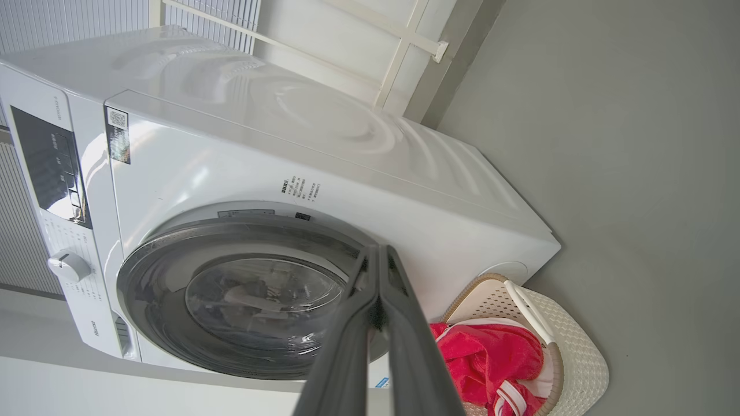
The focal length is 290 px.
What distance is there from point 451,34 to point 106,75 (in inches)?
41.77

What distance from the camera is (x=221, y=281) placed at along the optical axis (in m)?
0.480

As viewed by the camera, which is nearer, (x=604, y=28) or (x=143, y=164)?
(x=143, y=164)

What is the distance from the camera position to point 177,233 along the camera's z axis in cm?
37.5

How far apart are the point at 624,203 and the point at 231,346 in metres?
0.765

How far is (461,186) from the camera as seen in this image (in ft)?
1.794

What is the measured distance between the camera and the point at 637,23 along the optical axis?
46.0cm

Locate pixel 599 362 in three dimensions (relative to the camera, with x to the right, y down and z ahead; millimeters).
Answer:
(311, 189, 378)

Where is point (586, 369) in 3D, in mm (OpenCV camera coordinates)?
(280, 189, 360)

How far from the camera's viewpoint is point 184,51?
54.9cm

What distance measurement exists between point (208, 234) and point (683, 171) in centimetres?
64.0

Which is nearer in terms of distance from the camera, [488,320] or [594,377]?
[594,377]

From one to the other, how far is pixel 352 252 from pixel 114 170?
1.109 ft

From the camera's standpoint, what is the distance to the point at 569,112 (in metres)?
0.565

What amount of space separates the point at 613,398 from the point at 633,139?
39.2cm

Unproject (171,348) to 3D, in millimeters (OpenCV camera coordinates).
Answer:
(-384, 236, 533)

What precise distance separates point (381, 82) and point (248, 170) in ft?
3.315

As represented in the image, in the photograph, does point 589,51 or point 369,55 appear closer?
point 589,51

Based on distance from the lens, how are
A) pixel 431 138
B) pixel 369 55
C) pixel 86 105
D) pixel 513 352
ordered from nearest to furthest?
1. pixel 86 105
2. pixel 513 352
3. pixel 431 138
4. pixel 369 55

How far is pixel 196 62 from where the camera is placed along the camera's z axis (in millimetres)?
521

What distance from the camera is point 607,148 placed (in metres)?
0.475

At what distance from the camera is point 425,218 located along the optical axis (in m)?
0.439

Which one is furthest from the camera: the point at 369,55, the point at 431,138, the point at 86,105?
the point at 369,55
